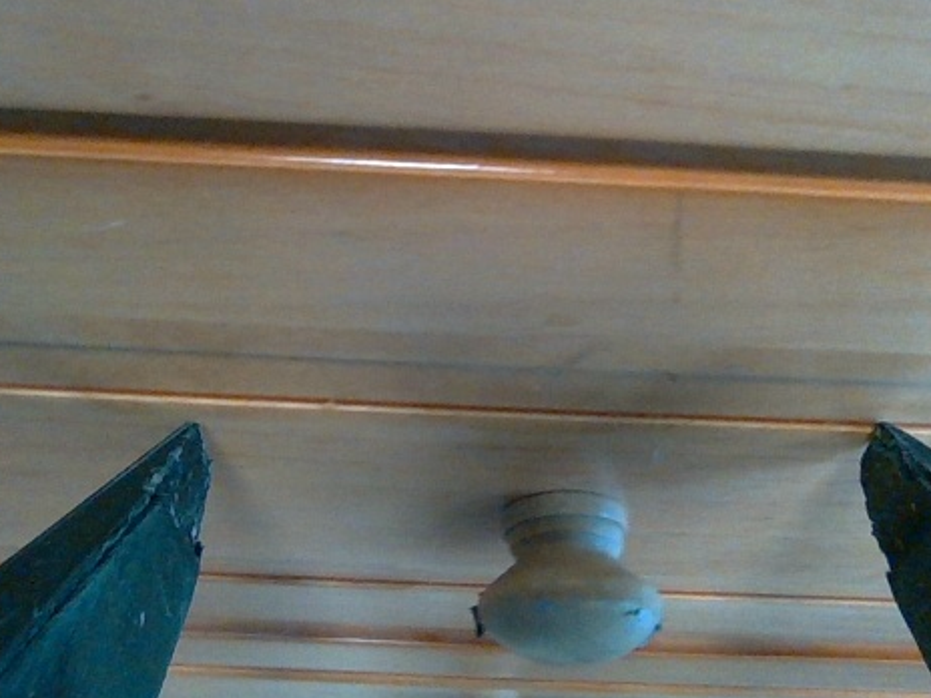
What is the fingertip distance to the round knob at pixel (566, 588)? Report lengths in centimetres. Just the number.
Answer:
2.2
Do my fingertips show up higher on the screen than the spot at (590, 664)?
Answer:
yes
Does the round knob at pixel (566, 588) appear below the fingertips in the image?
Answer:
yes
